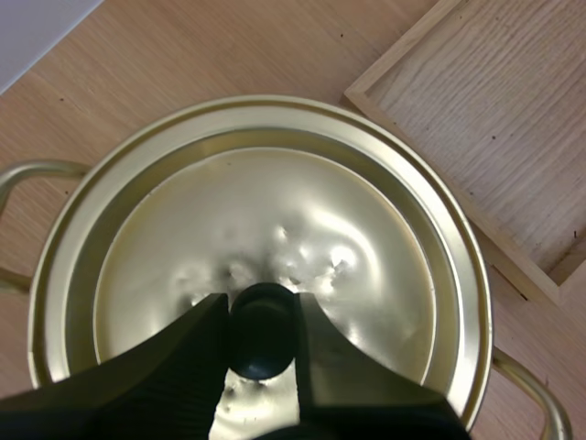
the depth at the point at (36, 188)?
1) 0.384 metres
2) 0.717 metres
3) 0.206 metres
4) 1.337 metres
3)

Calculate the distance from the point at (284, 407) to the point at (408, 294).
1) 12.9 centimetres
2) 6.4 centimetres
2)

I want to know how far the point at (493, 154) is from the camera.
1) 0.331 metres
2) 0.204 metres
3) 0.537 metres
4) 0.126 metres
2)

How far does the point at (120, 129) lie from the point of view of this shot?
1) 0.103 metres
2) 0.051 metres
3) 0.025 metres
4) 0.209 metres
4)

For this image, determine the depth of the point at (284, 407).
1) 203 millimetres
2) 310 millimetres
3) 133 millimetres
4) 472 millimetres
3)

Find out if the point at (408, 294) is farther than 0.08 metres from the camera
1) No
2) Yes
2)

